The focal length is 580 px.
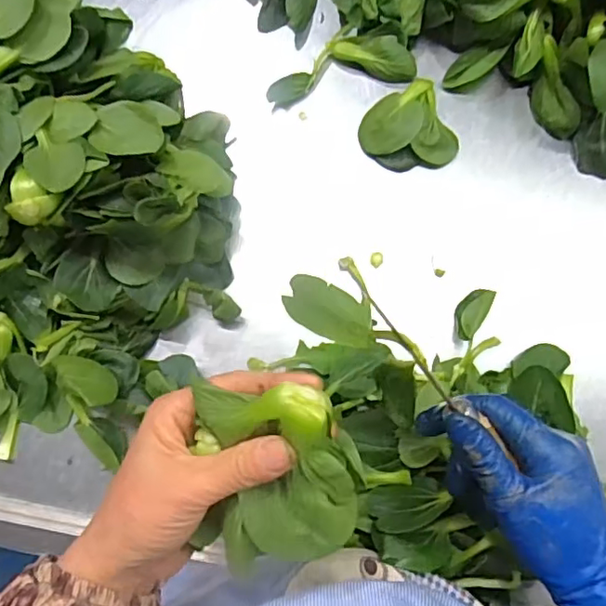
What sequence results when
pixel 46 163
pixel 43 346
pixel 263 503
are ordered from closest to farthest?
pixel 263 503 < pixel 46 163 < pixel 43 346

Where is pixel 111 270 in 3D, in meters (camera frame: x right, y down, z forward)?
(-0.135, -0.023, 0.409)

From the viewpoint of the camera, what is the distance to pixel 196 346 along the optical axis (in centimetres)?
44.5

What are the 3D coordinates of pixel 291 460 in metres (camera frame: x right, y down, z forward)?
(-0.005, 0.068, 0.248)

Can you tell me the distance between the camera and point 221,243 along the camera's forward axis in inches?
17.29

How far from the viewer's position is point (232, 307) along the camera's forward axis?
423mm

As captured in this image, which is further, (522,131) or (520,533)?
(522,131)

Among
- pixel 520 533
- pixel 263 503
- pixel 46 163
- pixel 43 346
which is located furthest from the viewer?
pixel 43 346

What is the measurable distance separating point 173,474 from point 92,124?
0.250 m

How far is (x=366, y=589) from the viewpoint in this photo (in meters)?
0.263

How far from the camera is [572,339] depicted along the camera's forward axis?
43.0 cm

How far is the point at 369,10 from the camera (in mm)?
455

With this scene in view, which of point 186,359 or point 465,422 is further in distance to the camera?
point 186,359

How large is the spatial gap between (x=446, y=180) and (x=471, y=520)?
9.90 inches

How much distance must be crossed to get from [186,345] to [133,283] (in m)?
0.066

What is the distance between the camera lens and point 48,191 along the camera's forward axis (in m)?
0.354

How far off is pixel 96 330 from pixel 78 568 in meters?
0.191

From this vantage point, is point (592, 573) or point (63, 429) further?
point (63, 429)

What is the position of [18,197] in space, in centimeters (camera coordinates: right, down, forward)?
(-17.8, -6.6, 36.0)

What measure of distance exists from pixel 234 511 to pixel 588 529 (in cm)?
17.7

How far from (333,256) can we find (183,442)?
223 mm

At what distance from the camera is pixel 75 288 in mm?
405

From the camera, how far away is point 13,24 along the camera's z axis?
1.297 ft
